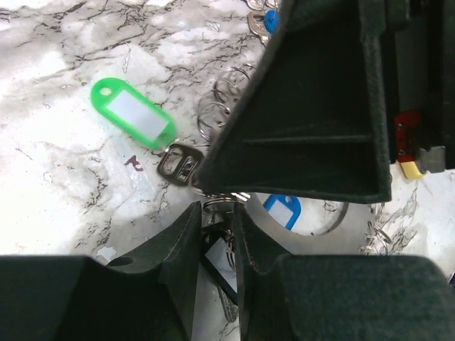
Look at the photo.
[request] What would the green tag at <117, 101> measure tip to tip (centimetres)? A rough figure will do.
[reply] 5
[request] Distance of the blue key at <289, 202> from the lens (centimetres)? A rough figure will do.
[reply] 18
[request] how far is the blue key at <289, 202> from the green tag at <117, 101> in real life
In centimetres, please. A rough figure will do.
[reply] 12
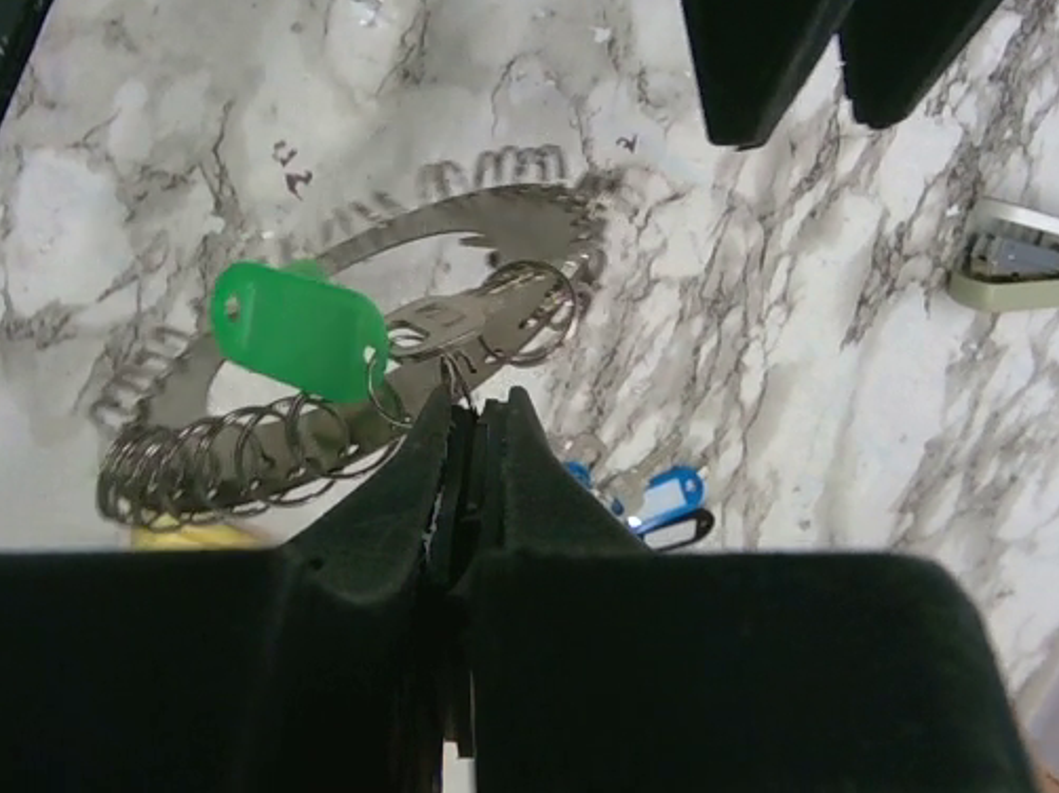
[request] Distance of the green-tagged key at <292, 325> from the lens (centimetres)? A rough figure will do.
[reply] 16
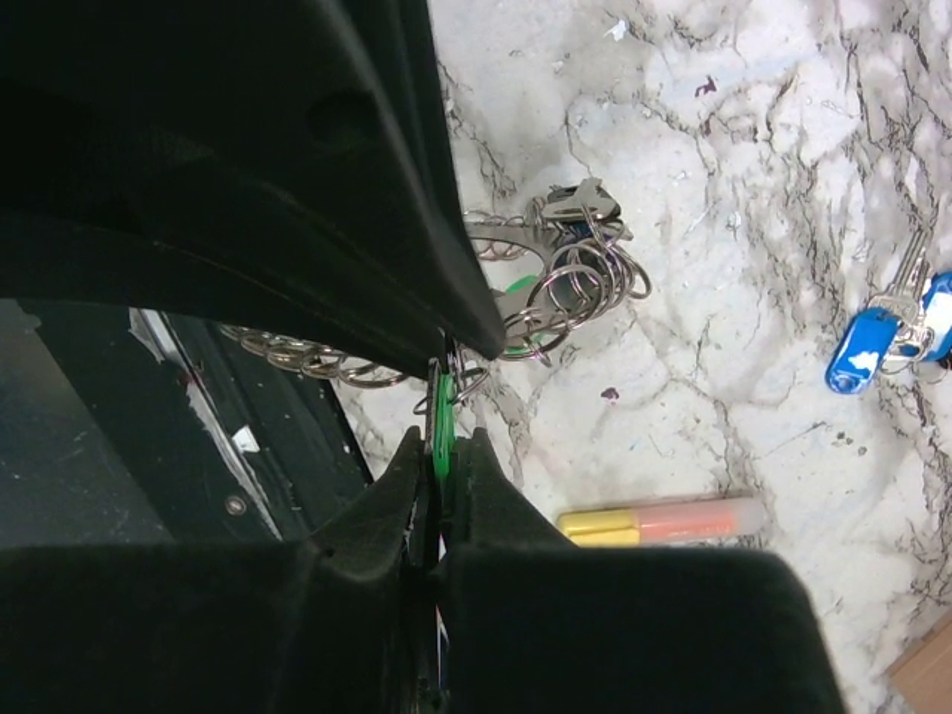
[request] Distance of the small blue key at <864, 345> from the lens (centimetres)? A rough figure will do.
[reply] 30
